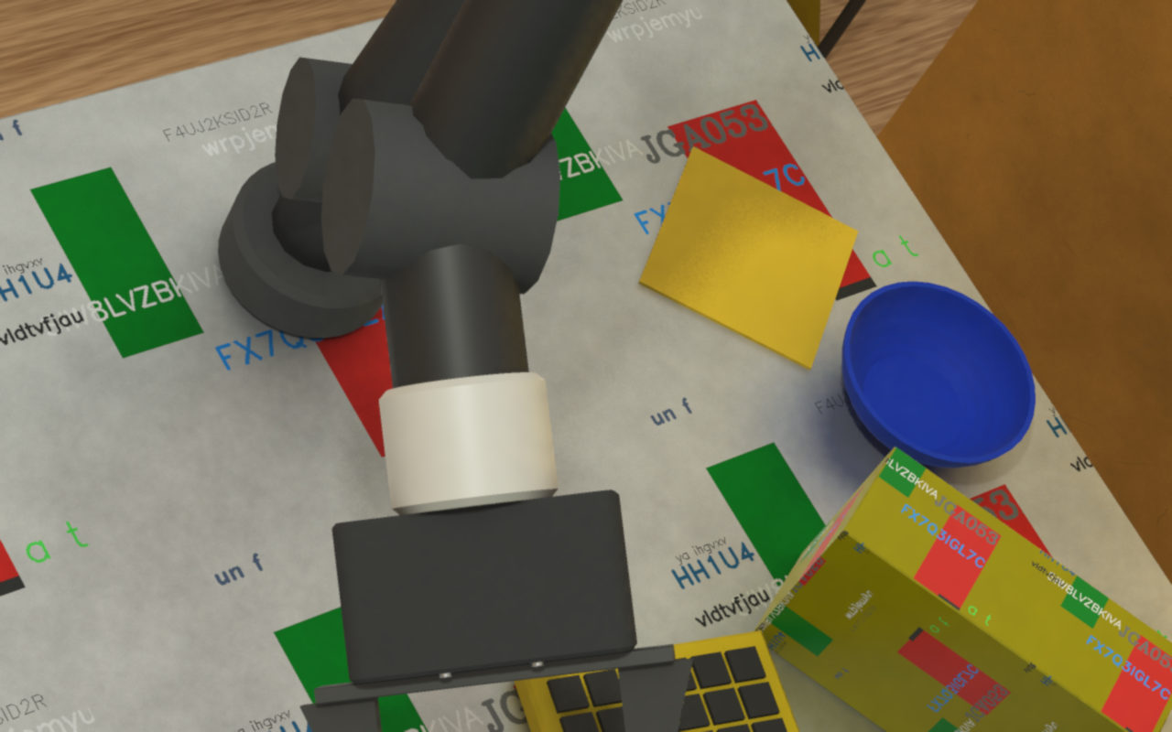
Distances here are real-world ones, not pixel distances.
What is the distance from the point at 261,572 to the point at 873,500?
11.17 inches

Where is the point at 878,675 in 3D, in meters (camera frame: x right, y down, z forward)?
(0.139, 0.147, 1.501)

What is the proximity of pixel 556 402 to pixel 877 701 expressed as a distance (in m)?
0.216

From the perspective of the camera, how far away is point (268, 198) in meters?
1.518

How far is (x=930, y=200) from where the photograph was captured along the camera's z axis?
220.5 centimetres

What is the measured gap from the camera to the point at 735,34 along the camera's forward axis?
5.688 feet

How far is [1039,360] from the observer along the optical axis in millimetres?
2160

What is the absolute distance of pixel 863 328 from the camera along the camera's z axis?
162.9cm

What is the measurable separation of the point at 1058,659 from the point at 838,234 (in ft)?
1.051

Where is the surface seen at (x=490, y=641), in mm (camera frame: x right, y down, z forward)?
(-35, 100, 1149)

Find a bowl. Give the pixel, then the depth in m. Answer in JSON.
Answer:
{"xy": [937, 375], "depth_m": 1.652}

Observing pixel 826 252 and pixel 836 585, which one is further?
pixel 826 252

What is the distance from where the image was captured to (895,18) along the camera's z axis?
311.3 cm

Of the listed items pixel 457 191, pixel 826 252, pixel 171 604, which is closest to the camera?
pixel 457 191

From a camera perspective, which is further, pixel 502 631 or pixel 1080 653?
pixel 1080 653

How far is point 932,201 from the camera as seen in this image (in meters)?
2.204

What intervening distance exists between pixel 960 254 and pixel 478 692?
83.3cm

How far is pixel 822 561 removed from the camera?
146.5 cm
